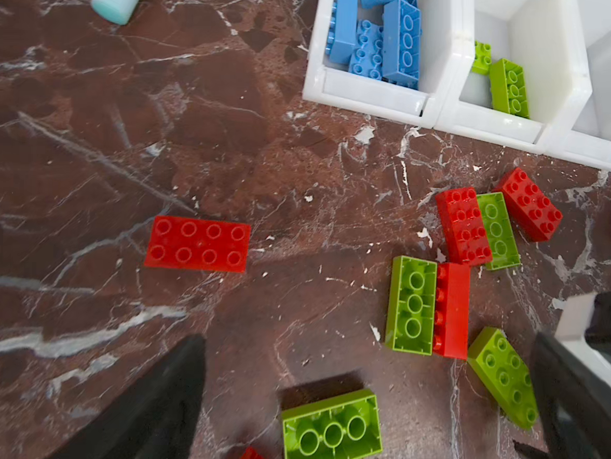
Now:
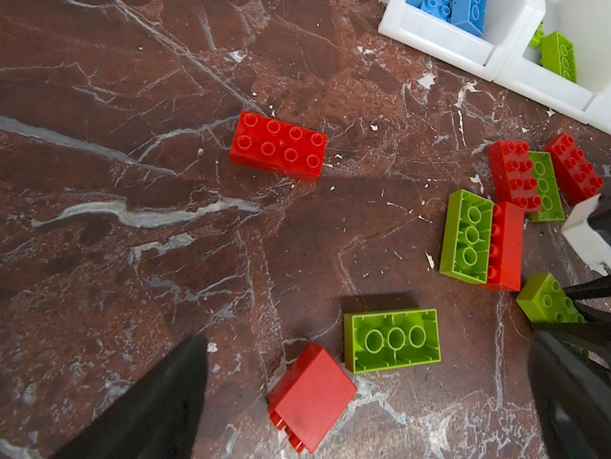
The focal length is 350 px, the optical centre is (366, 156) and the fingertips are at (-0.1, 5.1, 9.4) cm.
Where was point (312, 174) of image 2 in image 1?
[236, 270]
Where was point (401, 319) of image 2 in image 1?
[338, 412]
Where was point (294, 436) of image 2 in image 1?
out of view
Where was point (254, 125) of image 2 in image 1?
[167, 232]
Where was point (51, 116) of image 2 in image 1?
out of view
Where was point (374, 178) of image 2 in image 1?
[310, 254]
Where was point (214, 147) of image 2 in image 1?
[134, 255]
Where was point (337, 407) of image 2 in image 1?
out of view
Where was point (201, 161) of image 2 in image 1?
[120, 272]
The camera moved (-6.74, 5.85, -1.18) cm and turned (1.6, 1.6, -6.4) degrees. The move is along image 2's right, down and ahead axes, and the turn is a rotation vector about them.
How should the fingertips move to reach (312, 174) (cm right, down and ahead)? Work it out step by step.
In image 1: (236, 270)
Lens distortion: small
Without the rotation = (236, 270) rotated by (-1.6, -1.6, 6.4) degrees = (211, 266)
Parallax in x = 211 - 312 = -101 px
Pixels from centre = 211 - 366 = -155 px
Depth = (focal length × move right - pixels from centre × move ahead) / parallax = (350 × (-6.74) - (-155) × (-1.18)) / (-101) = (-2359 - 182.9) / (-101) = -2541.9 / (-101) = 25.2 cm
Right of the camera = (x - centre x) × depth / focal length = (312 - 366) × 25.2 / 350 = -3.9 cm
Down from the camera = (y - centre y) × depth / focal length = (174 - 156) × 25.2 / 350 = 1.3 cm
From the fingertips = (right, down, depth) - fingertips = (-3.9, 1.3, 25.2) - (-0.1, 5.1, 9.4) = (-3.8, -3.8, 15.8) cm
Between the fingers? no
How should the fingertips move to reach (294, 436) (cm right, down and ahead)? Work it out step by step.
In image 1: out of view, so can't triangulate
Estimated depth ≈ 19.5 cm
Right of the camera ≈ -4.1 cm
Down from the camera ≈ 14.6 cm
From the fingertips = (right, down, depth) - fingertips = (-4.1, 14.6, 19.5) - (-0.1, 5.1, 9.4) = (-4.0, 9.5, 10.1) cm
Between the fingers? no
